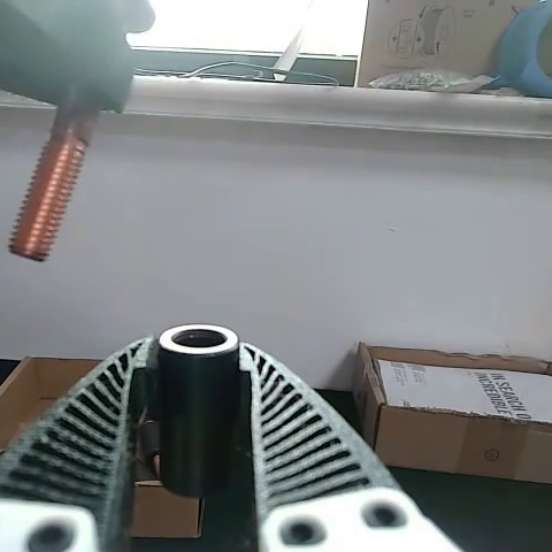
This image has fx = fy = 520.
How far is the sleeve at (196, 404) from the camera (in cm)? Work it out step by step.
Physical span ≈ 4.2 cm
Edges: (194, 497), (198, 324)
Span in pixels = √((198 - 194)² + (497 - 324)²) = 173 px
Distance from the camera = focal length × physical span / span in pixels = 520 × 4.2 / 173 = 12.6 cm
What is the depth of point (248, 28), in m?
0.507
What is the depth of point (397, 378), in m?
0.421
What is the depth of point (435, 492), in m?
0.369
